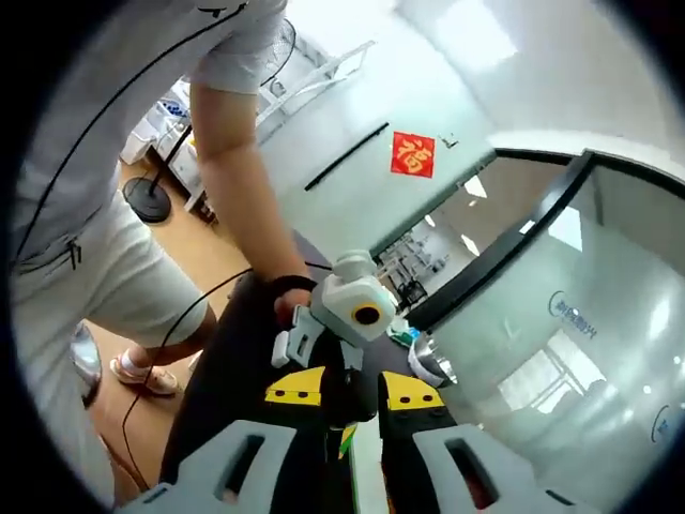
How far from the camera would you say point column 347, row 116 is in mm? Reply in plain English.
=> It's roughly 1427 mm from the lens.
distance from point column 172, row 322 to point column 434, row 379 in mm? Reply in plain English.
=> I'd say 627 mm.
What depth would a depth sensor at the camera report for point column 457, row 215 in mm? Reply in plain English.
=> Looks like 1510 mm.
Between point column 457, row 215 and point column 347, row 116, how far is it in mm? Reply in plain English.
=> That's roughly 1104 mm.
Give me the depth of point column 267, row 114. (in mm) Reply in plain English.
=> 1124 mm from the camera.
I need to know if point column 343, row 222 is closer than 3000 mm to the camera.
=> yep
